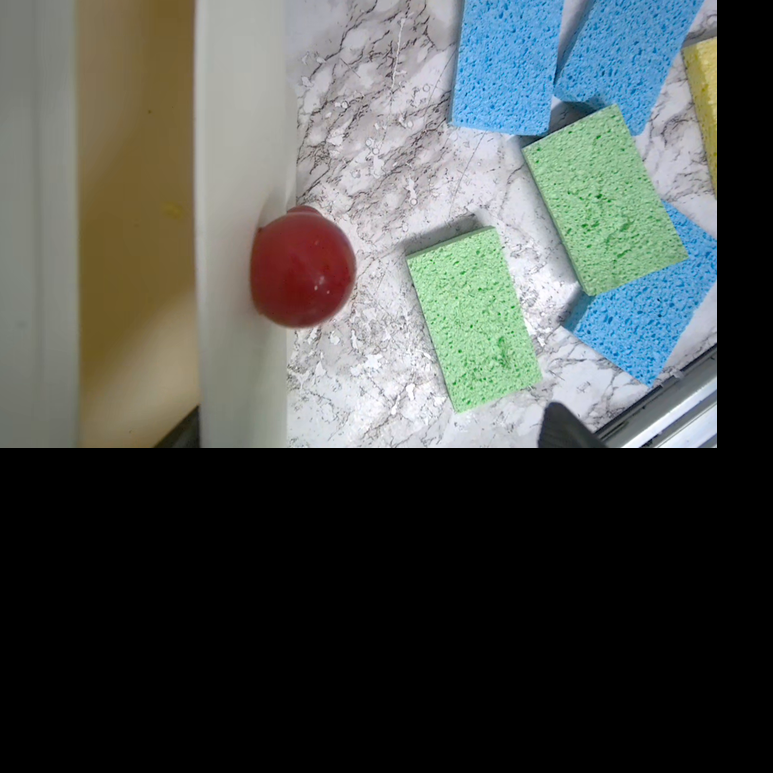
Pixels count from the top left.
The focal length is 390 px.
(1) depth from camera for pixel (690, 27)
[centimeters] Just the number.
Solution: 28.5
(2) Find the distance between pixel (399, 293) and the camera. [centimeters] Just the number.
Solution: 29.8
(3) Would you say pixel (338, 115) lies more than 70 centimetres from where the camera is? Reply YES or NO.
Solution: NO
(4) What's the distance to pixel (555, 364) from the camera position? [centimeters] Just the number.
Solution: 30.7
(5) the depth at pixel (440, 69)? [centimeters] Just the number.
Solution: 28.3
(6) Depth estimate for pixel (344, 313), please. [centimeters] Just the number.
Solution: 29.9
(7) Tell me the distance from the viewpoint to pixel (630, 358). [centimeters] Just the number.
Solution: 29.3
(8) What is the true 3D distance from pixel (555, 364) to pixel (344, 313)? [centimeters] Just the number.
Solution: 17.3
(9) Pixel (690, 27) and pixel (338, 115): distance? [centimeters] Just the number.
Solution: 28.5
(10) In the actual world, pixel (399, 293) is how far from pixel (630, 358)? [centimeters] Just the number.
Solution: 18.3
